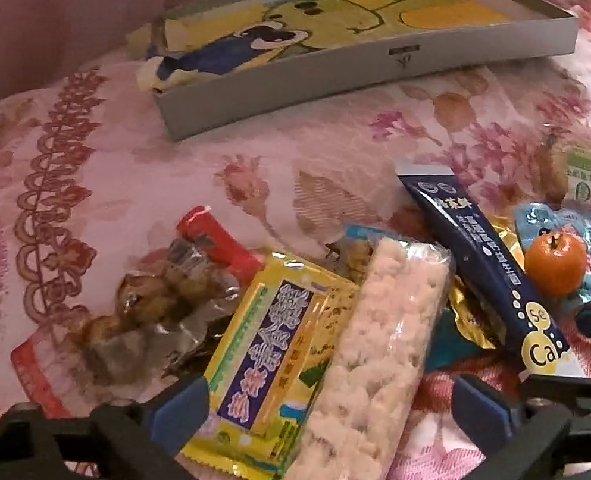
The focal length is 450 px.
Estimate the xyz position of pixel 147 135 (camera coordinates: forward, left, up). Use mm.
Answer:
(294, 105, 75)

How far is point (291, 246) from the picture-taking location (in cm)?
24.1

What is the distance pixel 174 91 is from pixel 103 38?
0.360m

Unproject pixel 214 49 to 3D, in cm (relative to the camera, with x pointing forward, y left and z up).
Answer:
(39.5, 8.0, 18.5)

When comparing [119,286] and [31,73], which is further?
[31,73]

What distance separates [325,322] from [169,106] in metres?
0.170

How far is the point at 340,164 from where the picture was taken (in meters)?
0.259

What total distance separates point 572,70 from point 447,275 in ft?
0.968

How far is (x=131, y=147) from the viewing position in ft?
0.937

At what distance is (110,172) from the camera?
267mm

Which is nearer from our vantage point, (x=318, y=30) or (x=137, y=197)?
(x=137, y=197)

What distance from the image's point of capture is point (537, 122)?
28.8 centimetres

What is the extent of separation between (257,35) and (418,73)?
0.183 metres

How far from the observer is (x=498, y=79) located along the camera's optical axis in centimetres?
30.7

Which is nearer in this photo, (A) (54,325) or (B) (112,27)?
(A) (54,325)

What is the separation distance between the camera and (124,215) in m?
0.241

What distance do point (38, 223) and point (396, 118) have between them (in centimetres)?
23.5

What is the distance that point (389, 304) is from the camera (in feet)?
0.579

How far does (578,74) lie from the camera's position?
32.3 centimetres

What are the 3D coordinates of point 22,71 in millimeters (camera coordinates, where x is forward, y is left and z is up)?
(447, 343, 215)

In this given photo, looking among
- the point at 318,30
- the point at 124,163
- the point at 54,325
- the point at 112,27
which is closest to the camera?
the point at 54,325

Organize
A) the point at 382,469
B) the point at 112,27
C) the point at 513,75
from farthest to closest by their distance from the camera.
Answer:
the point at 112,27, the point at 513,75, the point at 382,469

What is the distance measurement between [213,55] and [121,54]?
0.200m
